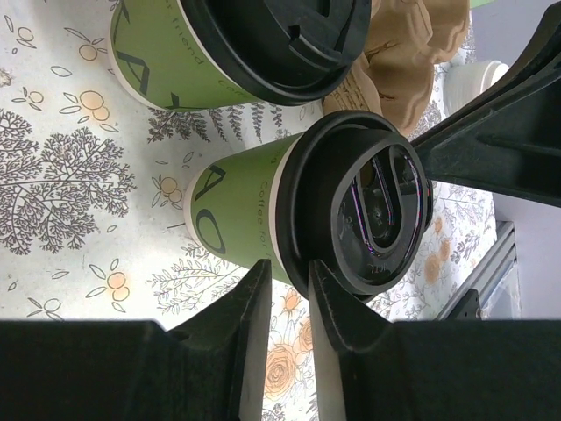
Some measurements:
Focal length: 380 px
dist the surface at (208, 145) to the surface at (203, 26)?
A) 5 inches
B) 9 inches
A) 5 inches
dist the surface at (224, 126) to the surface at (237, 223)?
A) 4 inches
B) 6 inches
A) 4 inches
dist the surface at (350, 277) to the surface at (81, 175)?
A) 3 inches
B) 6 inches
B) 6 inches
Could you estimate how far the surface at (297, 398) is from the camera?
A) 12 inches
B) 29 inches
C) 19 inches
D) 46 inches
A) 12 inches
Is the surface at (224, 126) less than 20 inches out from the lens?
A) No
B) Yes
B) Yes
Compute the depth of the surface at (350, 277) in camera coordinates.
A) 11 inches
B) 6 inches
B) 6 inches
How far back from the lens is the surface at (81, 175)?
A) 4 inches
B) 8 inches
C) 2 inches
B) 8 inches
